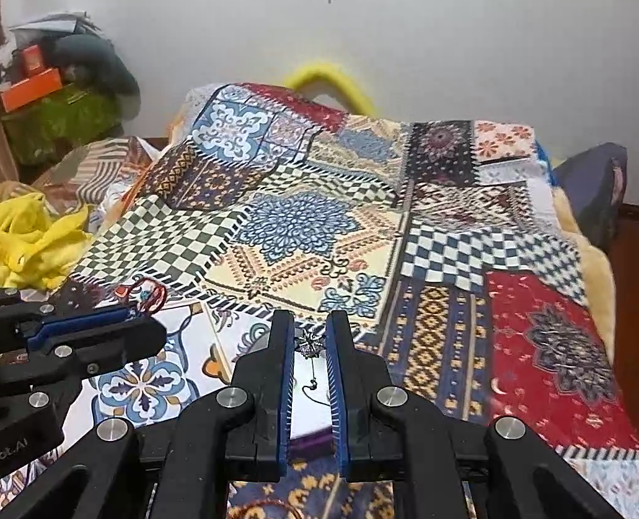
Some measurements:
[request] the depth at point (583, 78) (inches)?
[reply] ~42in.
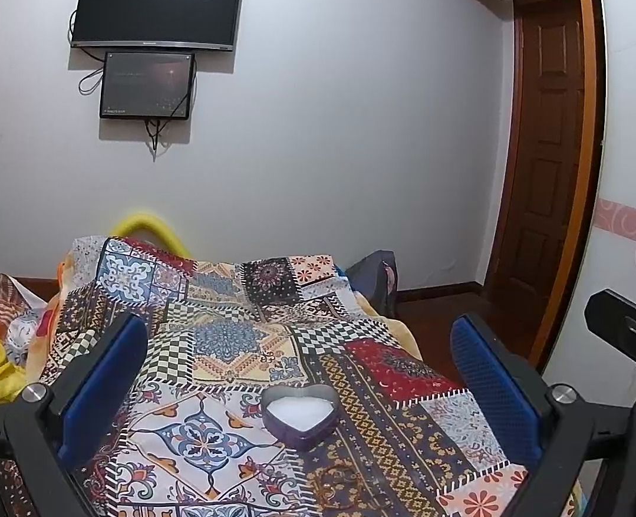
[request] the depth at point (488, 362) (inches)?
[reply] ~4in.
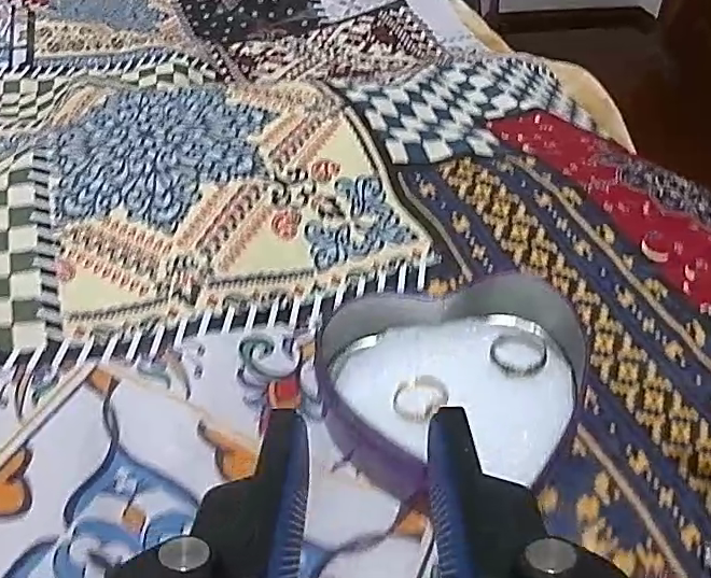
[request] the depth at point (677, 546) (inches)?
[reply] ~8in.
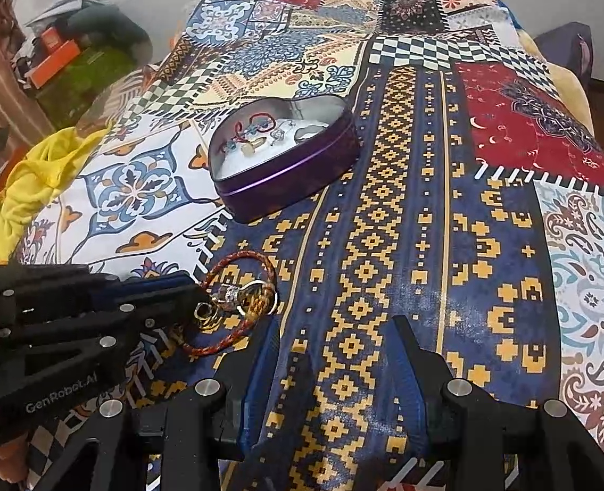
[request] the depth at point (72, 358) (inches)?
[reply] ~4in.
